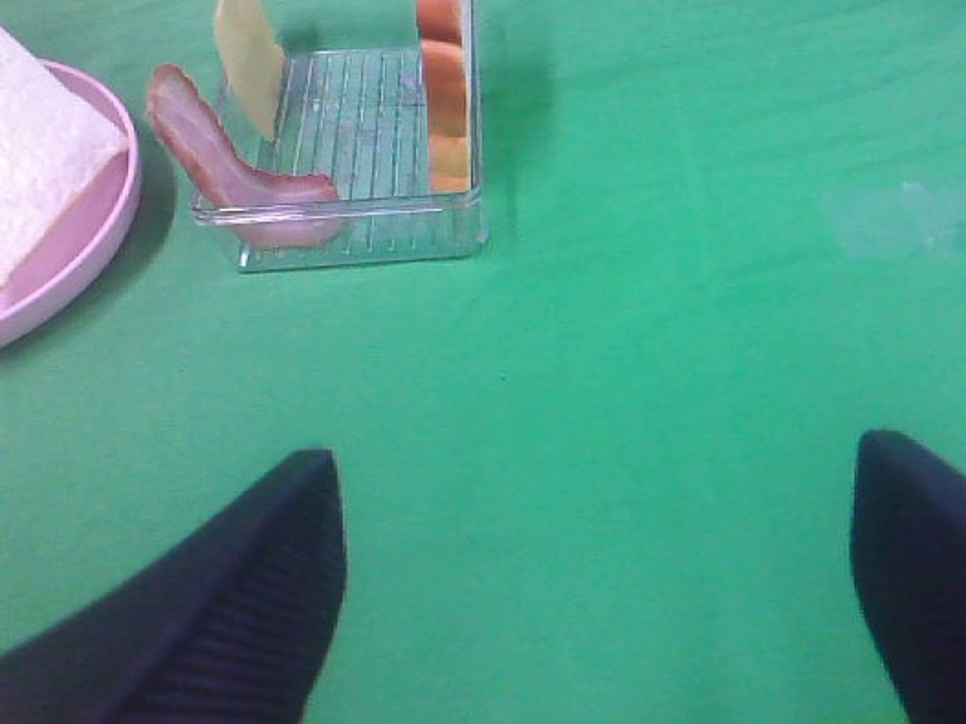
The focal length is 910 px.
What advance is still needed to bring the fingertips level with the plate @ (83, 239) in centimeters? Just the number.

33.9

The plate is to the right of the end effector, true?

no

